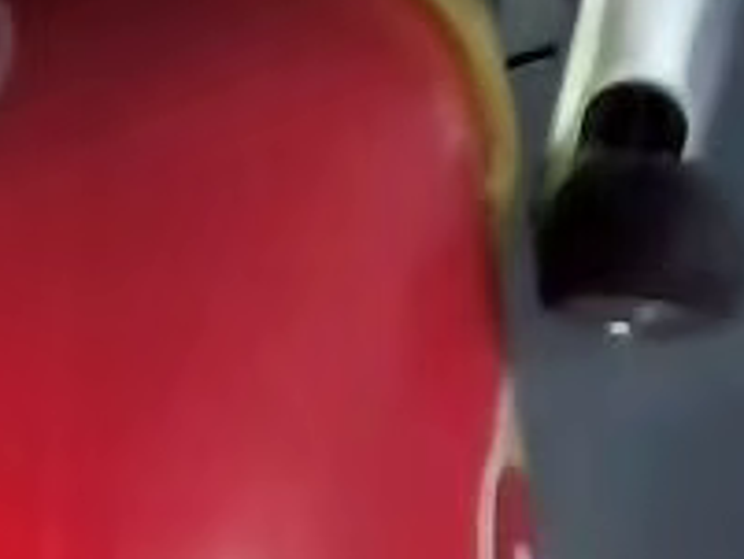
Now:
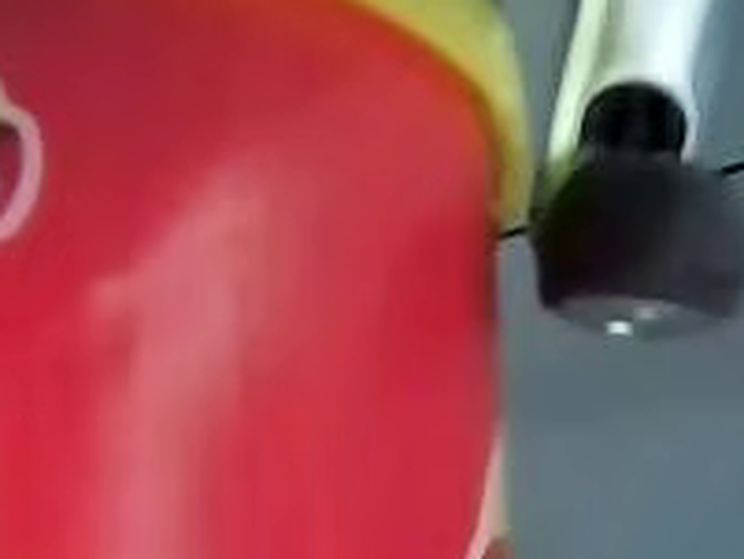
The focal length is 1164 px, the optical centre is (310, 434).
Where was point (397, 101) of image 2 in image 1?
moved
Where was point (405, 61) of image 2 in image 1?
moved
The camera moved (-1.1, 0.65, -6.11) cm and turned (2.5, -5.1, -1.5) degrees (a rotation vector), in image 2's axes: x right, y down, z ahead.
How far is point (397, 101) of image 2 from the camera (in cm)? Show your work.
Same point in image 1: it moved, so can't triangulate
Depth by eye ~ 6.7 cm
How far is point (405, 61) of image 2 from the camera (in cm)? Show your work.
Same point in image 1: it moved, so can't triangulate
Depth by eye ~ 6.8 cm
